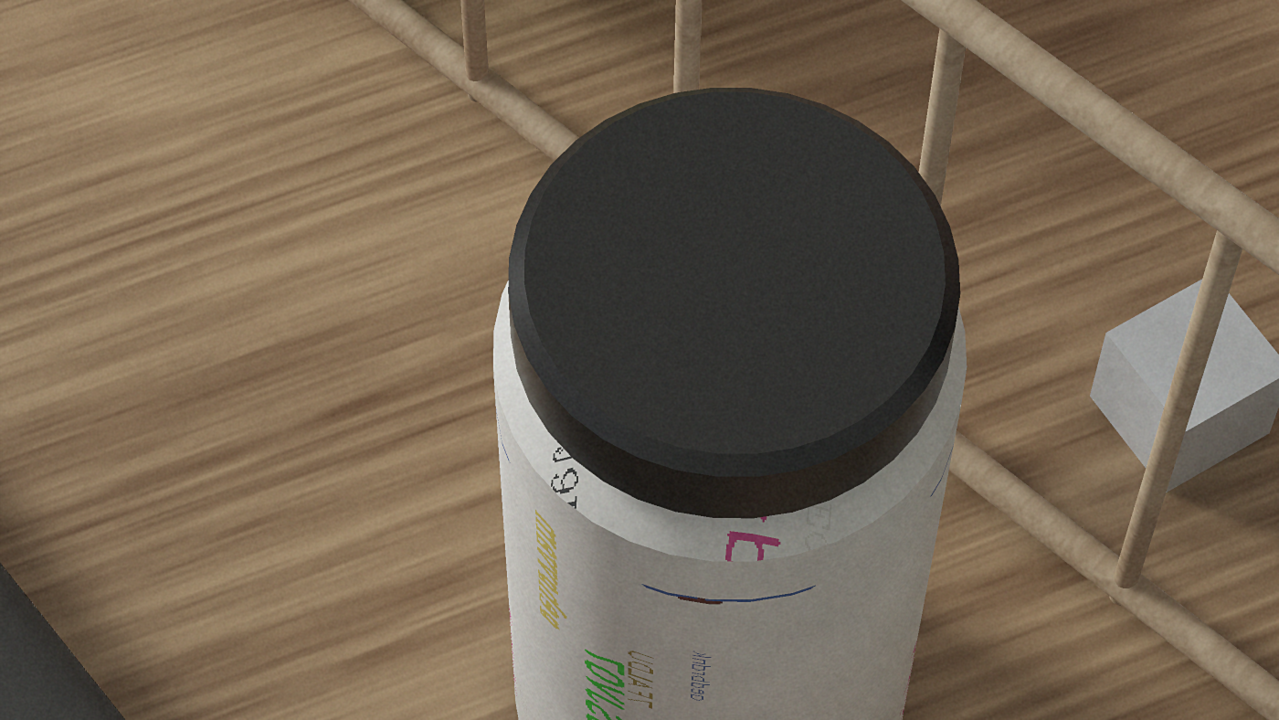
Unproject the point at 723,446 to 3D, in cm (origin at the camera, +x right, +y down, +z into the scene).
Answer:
(1.0, 1.0, 39.6)

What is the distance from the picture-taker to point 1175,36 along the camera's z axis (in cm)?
58.5

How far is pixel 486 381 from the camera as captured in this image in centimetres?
55.1

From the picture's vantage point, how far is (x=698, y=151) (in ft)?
1.37

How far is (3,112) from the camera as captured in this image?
576 millimetres

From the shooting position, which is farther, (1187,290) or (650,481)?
(1187,290)

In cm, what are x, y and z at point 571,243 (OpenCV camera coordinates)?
(-0.8, -1.4, 41.0)

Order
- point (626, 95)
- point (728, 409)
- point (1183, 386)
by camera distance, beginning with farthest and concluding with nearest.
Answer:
point (626, 95)
point (1183, 386)
point (728, 409)

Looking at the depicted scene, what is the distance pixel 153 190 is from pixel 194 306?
0.02 m

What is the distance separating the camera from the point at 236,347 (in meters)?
0.55

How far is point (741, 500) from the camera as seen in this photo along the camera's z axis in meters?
0.40

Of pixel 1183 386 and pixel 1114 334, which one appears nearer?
pixel 1183 386

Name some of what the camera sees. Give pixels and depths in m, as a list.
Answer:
- cube (1222, 396): 0.527 m

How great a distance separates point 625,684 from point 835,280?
0.07 metres

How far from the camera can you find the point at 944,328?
405 millimetres

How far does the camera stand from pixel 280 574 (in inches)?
21.03

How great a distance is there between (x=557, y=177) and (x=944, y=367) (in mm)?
53

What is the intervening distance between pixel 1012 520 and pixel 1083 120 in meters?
0.11
